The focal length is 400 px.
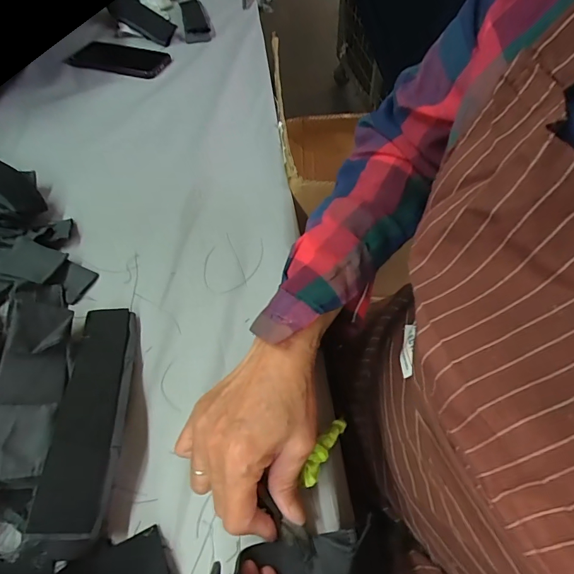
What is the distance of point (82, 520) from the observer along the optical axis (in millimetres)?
263

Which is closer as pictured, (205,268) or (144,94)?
(205,268)

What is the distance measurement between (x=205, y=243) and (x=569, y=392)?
14.44 inches

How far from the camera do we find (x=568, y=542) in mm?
153

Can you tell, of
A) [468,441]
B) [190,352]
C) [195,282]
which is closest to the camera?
[468,441]

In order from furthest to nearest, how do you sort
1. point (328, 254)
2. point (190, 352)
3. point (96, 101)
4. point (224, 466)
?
point (96, 101) → point (190, 352) → point (328, 254) → point (224, 466)

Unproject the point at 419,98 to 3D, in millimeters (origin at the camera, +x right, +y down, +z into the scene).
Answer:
(94, -134, 281)

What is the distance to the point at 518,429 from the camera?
15.9 centimetres

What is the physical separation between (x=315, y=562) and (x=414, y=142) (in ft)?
0.992

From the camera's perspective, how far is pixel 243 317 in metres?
0.387

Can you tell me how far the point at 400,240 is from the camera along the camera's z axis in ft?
1.062

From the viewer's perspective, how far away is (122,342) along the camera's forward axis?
0.354 m

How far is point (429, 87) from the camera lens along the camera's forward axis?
0.278 metres

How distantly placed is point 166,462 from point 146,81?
595 mm

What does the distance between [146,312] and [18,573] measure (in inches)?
8.29

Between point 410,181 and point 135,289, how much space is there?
28.3 cm

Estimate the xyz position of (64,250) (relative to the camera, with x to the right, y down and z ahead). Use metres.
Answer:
(-0.241, -0.039, 0.430)

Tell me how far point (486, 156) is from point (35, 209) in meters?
0.448

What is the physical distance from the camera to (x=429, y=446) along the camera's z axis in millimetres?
293

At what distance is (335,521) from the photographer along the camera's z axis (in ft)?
0.936

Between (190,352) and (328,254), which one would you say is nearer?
(328,254)

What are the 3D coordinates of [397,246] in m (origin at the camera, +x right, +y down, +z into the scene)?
(0.091, -0.034, 0.330)
